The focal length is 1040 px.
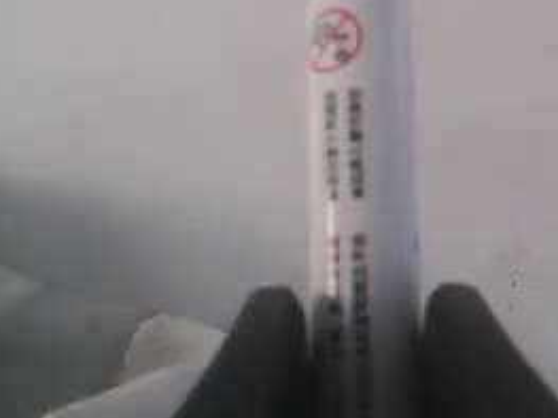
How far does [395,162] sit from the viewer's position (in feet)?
0.38

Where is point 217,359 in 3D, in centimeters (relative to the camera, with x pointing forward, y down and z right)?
(10.3, 1.4, -0.6)

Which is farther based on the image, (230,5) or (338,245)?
(230,5)

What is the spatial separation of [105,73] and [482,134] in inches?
4.57

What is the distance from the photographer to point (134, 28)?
1.054ft

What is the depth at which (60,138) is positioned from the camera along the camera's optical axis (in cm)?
31.8

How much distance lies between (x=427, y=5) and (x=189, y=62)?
74 millimetres

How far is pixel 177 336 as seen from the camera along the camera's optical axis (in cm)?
27.3

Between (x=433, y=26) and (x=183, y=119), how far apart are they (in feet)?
0.26

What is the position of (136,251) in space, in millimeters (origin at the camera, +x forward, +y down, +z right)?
(308, 12, -41)

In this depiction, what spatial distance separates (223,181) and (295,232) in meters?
0.03

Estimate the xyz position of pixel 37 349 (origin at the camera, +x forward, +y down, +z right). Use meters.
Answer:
(0.274, 0.035, -0.061)

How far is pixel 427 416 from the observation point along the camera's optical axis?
0.11 meters

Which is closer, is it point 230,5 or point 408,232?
point 408,232

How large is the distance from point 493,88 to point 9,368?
150mm

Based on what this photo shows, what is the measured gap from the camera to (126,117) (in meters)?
0.32

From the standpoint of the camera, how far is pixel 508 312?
0.28 meters

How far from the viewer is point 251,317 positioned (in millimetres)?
111

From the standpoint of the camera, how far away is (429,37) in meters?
0.30
